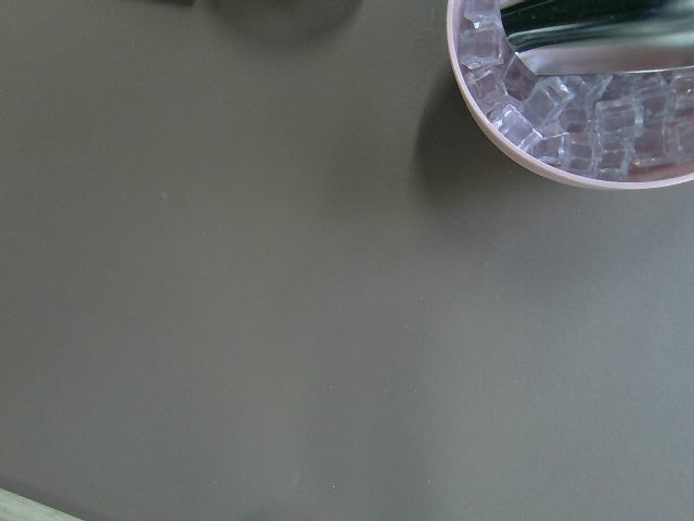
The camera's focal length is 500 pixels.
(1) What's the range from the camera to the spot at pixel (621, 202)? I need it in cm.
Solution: 36.1 centimetres
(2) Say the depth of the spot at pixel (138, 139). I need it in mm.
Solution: 421 millimetres
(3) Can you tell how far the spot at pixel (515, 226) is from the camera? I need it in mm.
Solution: 371 millimetres
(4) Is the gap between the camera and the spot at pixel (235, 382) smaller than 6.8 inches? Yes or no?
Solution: No
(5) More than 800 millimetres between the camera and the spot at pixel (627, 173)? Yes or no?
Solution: No
